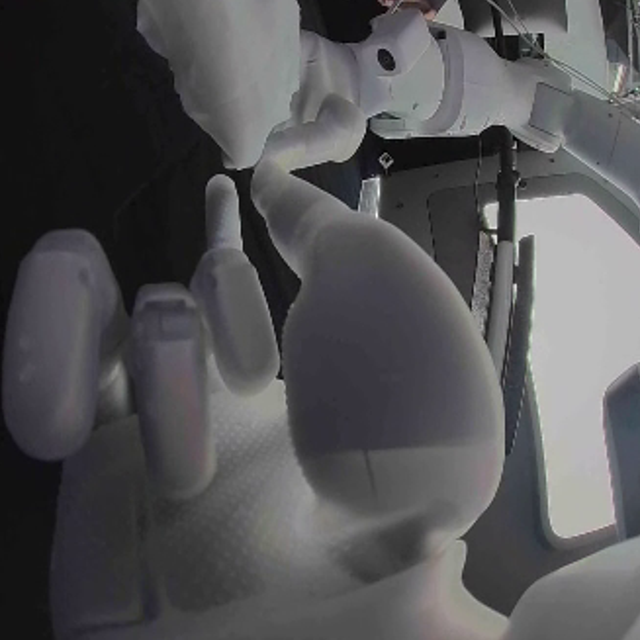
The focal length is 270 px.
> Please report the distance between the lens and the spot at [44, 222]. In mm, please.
about 313 millimetres
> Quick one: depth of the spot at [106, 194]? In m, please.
about 0.444 metres
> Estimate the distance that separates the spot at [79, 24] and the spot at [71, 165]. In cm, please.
about 29.4 centimetres
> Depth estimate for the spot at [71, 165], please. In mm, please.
about 347 millimetres
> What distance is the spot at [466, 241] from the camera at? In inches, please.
about 74.4 inches
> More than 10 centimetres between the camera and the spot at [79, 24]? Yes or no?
yes
